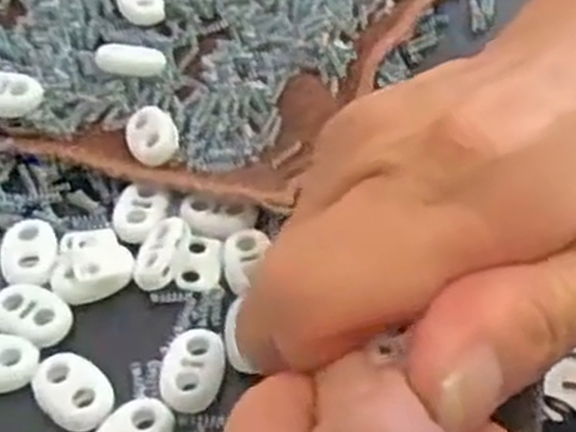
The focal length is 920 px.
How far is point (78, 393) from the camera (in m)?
0.225
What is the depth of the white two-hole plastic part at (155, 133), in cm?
28.5
